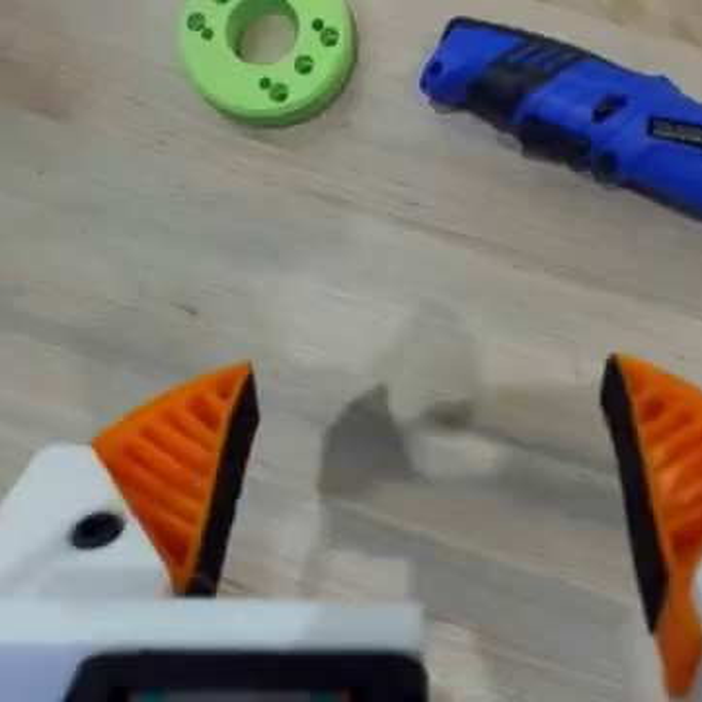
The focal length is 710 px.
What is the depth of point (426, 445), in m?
0.363
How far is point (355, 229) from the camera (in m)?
0.372
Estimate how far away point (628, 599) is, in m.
0.353
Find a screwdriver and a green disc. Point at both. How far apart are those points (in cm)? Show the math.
Screwdriver: at (626, 127), depth ≈ 32.8 cm
Green disc: at (268, 47), depth ≈ 38.1 cm
Offset across the image ≈ 18.5 cm
Depth offset = 38.1 - 32.8 = 5.3 cm
Total distance = sqrt(offset across the image^2 + depth offset^2) = sqrt(18.5^2 + 5.3^2) = 19.2 cm
